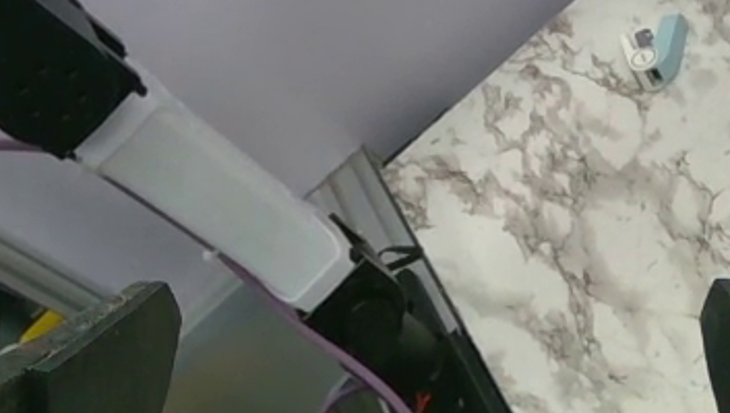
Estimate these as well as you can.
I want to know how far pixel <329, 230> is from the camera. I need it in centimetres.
60.2cm
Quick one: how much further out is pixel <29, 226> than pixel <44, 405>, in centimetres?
77.7cm
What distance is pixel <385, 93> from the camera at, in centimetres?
91.2cm
